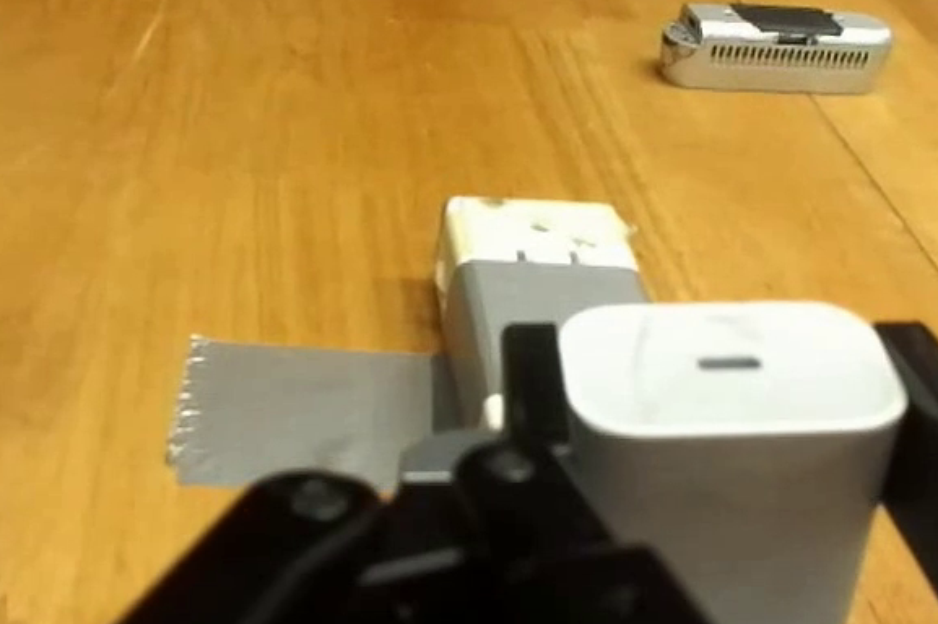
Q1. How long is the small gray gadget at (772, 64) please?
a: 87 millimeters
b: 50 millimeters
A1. a

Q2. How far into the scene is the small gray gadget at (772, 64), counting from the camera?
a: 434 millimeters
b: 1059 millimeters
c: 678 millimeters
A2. a

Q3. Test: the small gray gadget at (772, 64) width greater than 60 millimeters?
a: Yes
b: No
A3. b

